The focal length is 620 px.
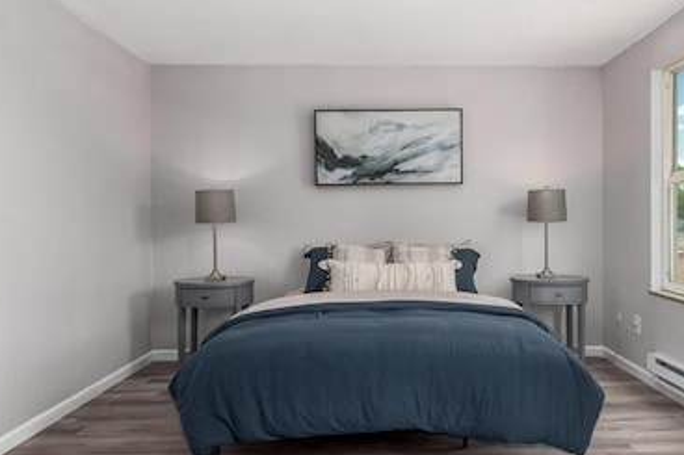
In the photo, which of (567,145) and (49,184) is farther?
(567,145)

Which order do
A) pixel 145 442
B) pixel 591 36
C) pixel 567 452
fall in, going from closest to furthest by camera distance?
1. pixel 567 452
2. pixel 145 442
3. pixel 591 36

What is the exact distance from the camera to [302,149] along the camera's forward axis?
16.1 ft

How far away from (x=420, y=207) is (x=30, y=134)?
8.93ft

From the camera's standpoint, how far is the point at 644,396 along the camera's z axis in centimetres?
368

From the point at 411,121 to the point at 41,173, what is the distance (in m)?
2.61

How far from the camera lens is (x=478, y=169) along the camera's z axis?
484 centimetres

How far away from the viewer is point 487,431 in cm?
263

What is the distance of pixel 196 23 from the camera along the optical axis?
393 cm

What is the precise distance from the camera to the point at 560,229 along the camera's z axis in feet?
15.8

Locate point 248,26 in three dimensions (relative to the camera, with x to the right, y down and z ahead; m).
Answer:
(-0.58, -1.26, 3.97)

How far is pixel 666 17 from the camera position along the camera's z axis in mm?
3665

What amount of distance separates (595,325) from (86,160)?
3.88 m

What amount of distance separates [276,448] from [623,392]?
2219 millimetres

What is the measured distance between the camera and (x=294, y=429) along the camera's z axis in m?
2.71

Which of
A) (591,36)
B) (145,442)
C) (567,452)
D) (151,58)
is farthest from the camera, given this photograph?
(151,58)

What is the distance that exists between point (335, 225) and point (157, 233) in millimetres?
1399

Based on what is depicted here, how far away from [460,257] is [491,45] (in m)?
1.51

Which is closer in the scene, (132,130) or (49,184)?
(49,184)

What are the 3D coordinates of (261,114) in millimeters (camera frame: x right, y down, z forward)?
(-622, -887, 4929)

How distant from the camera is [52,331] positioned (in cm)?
353

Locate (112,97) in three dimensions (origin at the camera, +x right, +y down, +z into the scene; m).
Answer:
(-1.54, -0.88, 4.34)
